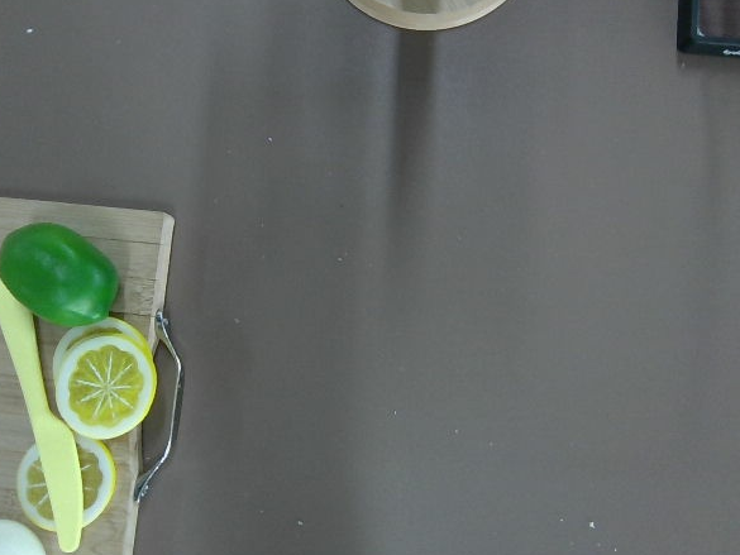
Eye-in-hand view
[request] If I'm looking through this camera, how far away is the surface at [96, 383]? In m, please. Leave out the unit.
[reply] 0.338
[request] Estimate the camera's range to the surface at [135, 398]. In m, please. Leave out the unit.
[reply] 0.336
[request] Can you tell how far the surface at [449, 470] is from the camera? In m, please. Leave out the unit.
[reply] 0.360
[request] distance from camera to the surface at [724, 272]? In m, please. Leave out the unit.
[reply] 0.367
[request] I'd like the distance from the camera to the surface at [119, 73]. In m, please. Leave out the unit.
[reply] 0.386
[request] What's the 3D distance the surface at [724, 272] to the surface at [135, 398]? In m, please. Leave out the unit.
[reply] 0.365
[request] If I'm looking through this camera, how far away is the surface at [325, 515]? In m, please. Leave out the unit.
[reply] 0.360
[request] For this image, determine the depth of the surface at [81, 390]. In m, please. Leave out the unit.
[reply] 0.338
